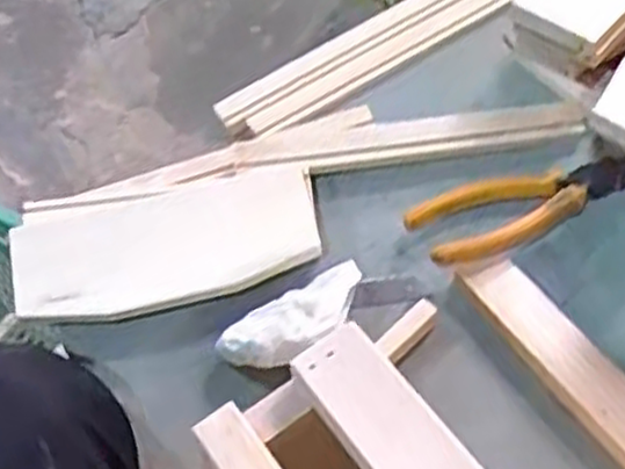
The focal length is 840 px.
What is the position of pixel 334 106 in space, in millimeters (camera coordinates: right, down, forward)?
(15, -88, 581)

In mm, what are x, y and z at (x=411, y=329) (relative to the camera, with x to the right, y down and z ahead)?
(55, 53, 470)

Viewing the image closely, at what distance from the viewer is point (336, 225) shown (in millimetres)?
531

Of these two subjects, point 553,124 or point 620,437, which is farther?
point 553,124

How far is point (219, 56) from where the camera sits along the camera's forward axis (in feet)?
4.289

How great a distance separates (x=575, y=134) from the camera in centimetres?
54.1

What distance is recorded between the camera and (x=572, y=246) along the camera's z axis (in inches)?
20.08

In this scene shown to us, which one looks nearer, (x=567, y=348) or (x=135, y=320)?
(x=567, y=348)

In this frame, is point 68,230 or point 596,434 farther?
point 68,230

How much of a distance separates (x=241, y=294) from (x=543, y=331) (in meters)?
0.175

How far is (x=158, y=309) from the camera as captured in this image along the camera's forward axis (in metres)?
0.502

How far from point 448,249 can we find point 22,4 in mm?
1174

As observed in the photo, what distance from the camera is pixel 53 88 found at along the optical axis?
131.0 cm

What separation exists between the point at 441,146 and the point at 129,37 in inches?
38.40

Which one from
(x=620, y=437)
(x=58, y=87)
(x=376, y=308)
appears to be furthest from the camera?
(x=58, y=87)

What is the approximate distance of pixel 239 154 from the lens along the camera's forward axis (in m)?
0.535

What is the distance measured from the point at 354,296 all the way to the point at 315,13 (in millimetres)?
949

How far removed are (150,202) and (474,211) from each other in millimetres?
203

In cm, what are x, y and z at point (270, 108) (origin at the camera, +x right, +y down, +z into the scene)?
(-2.9, -8.7, 58.4)

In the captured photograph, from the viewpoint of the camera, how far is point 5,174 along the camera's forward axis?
134.3 centimetres

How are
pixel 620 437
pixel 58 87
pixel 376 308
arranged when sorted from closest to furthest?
pixel 620 437 → pixel 376 308 → pixel 58 87

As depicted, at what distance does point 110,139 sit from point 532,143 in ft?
2.998

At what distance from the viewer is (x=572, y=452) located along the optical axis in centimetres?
43.5
